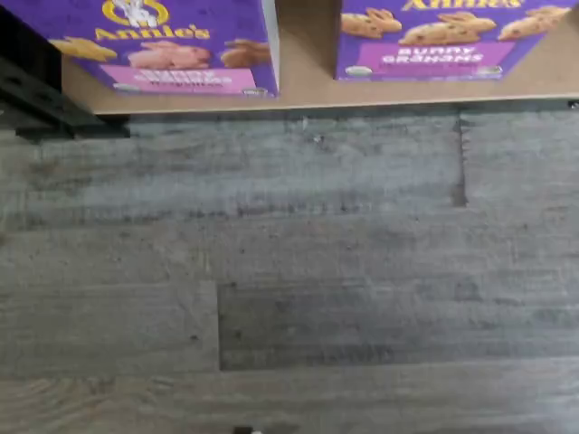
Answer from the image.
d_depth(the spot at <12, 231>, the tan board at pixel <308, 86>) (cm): 7.6
